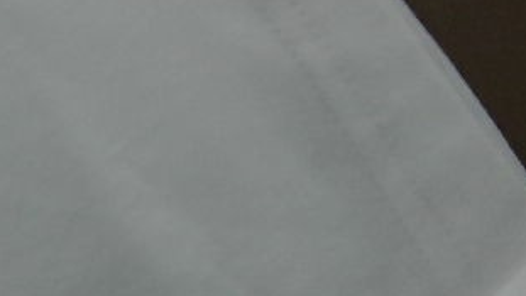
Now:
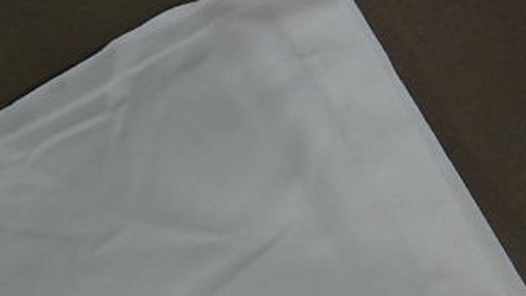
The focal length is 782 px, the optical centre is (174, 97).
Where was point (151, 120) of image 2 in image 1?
out of view
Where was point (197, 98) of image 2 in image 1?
out of view
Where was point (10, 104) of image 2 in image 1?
out of view
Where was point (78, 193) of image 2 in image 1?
out of view
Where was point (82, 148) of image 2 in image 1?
out of view
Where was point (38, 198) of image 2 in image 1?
out of view
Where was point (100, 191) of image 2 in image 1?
out of view
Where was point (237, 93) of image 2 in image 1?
out of view
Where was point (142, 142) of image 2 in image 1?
out of view
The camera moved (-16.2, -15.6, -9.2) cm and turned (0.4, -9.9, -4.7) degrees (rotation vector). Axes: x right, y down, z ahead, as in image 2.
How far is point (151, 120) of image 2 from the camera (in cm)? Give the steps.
In image 1: out of view, so can't triangulate
Depth by eye ≈ 26.7 cm
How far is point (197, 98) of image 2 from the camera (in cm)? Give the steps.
In image 1: out of view, so can't triangulate
Depth by eye ≈ 26.6 cm
